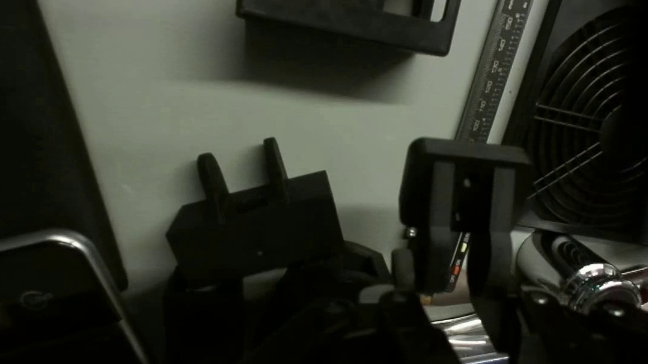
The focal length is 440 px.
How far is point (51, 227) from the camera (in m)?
0.194
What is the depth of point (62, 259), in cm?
18.9
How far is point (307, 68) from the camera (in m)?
0.206
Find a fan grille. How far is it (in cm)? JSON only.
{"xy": [588, 187], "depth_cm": 24.6}
